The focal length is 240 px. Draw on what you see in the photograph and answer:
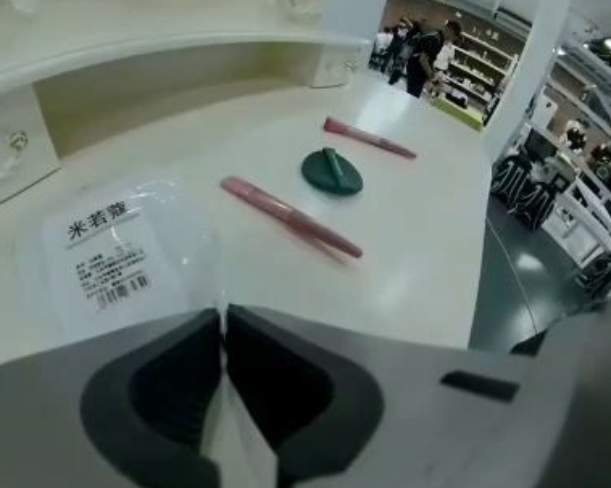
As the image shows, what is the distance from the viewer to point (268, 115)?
26.3cm

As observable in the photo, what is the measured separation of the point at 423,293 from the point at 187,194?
0.580 feet

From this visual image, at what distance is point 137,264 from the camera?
0.114 m

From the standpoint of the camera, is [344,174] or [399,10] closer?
[344,174]

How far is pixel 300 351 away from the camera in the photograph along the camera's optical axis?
0.080 metres

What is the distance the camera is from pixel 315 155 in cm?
21.5

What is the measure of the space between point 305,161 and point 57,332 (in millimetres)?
212

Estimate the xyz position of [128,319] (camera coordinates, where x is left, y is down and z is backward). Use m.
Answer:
(0.087, 0.044, -0.104)

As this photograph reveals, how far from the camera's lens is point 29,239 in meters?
0.089

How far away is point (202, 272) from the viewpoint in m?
0.130

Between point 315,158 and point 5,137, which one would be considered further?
point 315,158

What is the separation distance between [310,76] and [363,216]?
11.70 inches

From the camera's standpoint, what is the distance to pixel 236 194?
0.560 feet

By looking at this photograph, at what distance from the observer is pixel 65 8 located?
8.0 centimetres

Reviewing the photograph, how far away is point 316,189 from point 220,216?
86mm

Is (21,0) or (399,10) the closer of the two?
(21,0)

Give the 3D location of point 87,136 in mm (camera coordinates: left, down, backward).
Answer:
(199, -96, -150)

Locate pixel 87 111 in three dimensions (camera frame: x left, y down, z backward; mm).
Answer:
(230, -139, -166)

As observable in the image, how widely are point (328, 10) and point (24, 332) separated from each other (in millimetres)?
696

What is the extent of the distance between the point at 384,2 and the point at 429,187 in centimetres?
94.5

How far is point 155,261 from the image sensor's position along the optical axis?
119 mm
